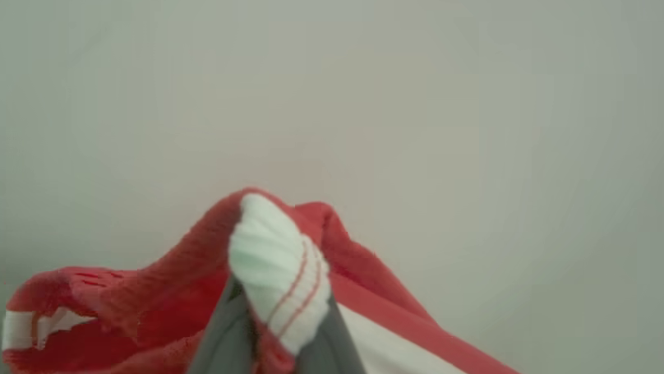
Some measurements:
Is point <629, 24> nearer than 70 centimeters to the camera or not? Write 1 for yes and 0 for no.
1

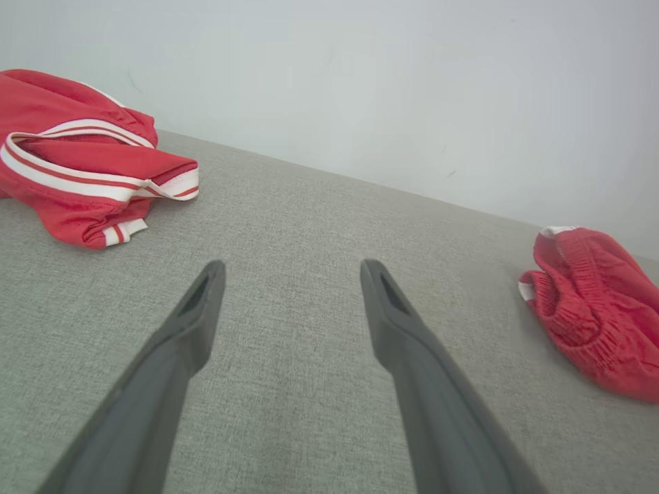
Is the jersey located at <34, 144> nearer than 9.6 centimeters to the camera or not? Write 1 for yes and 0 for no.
0

